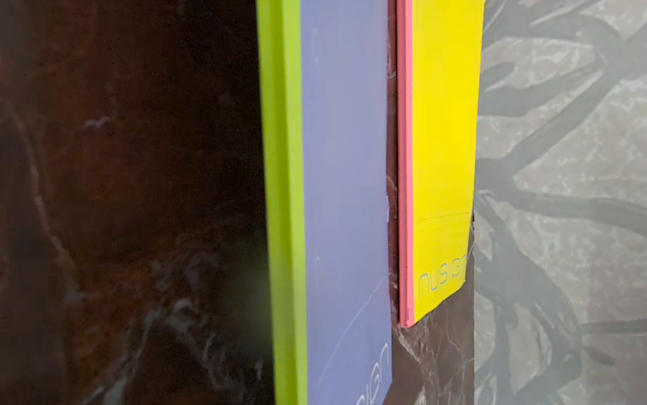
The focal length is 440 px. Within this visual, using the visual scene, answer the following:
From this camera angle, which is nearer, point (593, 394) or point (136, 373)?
point (136, 373)

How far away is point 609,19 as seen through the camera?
0.452m

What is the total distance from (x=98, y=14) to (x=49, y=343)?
0.210 ft

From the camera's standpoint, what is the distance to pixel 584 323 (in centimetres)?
47.5

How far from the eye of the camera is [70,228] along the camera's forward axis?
85 millimetres

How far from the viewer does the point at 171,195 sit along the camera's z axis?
0.108m

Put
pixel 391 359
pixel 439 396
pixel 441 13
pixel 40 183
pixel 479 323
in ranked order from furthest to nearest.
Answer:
pixel 479 323, pixel 439 396, pixel 441 13, pixel 391 359, pixel 40 183

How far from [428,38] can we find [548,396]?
415 mm

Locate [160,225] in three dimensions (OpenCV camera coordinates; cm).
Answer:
(-4.0, 0.6, 10.4)

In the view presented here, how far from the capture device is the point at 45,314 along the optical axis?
0.262 feet

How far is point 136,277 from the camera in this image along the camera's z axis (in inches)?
3.85

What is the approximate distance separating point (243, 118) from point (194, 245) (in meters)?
0.041

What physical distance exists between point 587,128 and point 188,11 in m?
0.460

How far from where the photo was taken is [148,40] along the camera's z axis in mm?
103

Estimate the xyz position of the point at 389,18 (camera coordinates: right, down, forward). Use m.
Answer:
(0.033, -0.088, 0.238)

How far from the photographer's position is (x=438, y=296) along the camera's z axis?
300 millimetres

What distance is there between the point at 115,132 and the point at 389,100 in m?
0.168

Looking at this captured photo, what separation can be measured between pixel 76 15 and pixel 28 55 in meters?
0.014

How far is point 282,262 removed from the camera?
8.0 cm

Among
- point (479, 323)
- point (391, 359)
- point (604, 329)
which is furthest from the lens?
point (479, 323)

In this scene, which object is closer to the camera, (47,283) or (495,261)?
(47,283)

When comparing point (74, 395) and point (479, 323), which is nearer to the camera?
point (74, 395)

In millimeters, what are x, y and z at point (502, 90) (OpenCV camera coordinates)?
(192, -111, 500)
